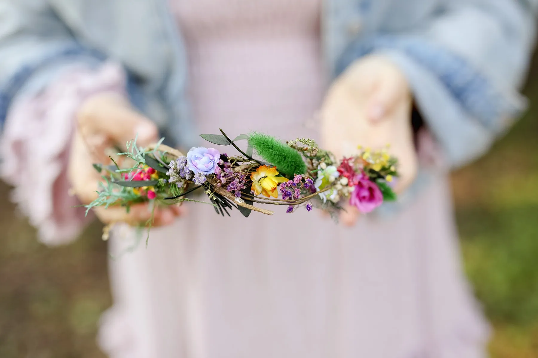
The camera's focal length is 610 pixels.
The actual length of the green foliage sprig at pixel <277, 154> is close to 4.5 centimeters.
At full length, the flower crown at pixel <249, 176> measures close to 20.5 centimeters.
The green foliage sprig at pixel <277, 154> is approximately 1.6 centimeters in width.
